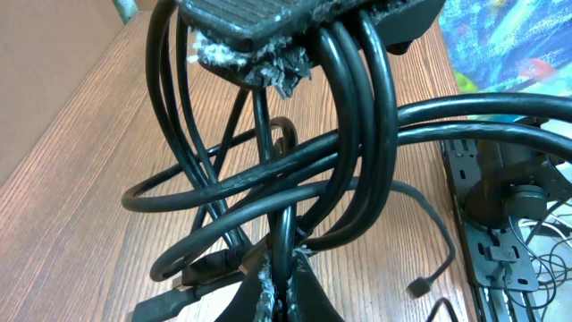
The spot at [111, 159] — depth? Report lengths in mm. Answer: 513 millimeters
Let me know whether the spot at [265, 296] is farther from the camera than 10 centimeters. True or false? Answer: false
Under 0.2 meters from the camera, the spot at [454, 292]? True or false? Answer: false
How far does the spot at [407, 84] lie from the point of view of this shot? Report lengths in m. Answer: 0.576 meters
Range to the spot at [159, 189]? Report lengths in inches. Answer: 18.6 inches
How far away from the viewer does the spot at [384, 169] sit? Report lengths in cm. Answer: 7.4 centimeters
